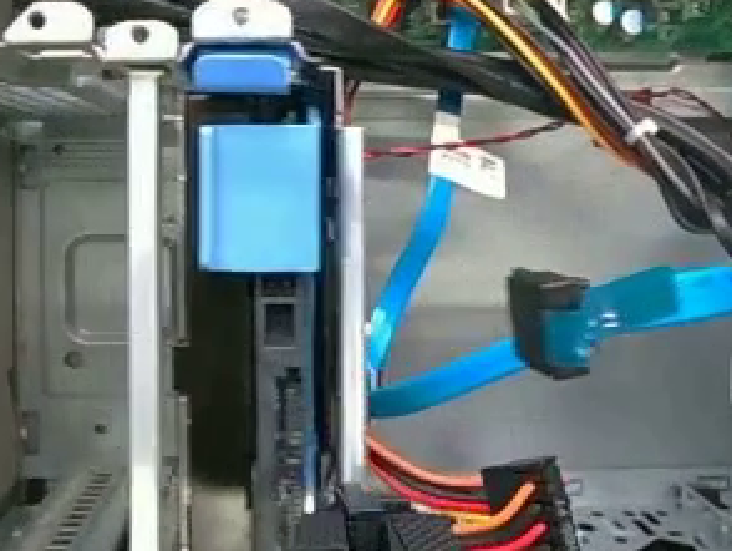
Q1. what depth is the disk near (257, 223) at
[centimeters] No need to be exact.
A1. Maybe 18 cm.

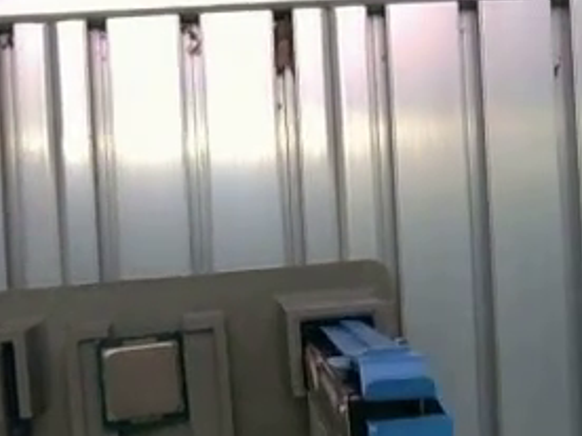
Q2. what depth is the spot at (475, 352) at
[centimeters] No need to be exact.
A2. Maybe 36 cm.

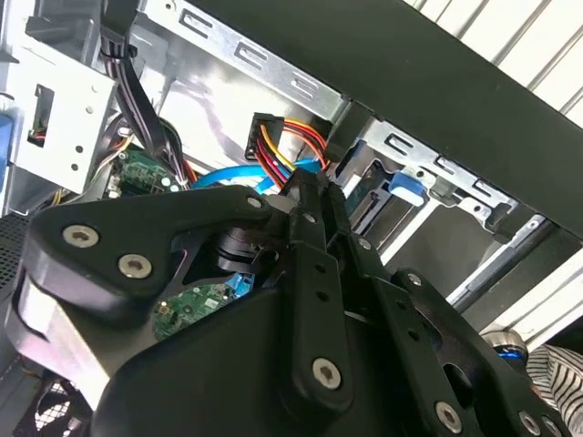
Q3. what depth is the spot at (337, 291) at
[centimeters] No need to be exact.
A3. Maybe 9 cm.

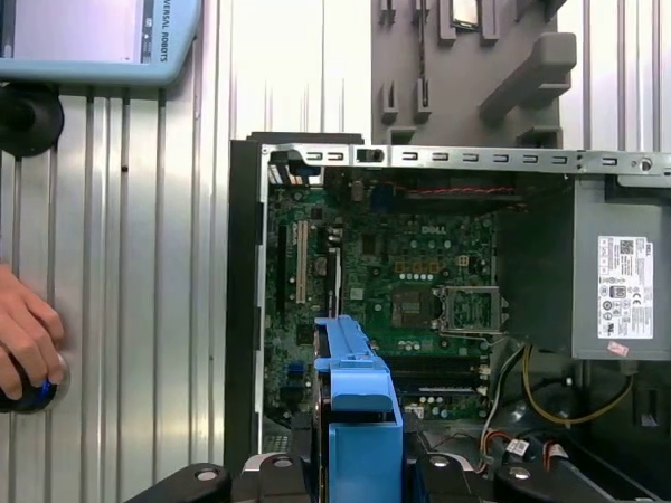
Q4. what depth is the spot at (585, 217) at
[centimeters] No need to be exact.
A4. Maybe 34 cm.

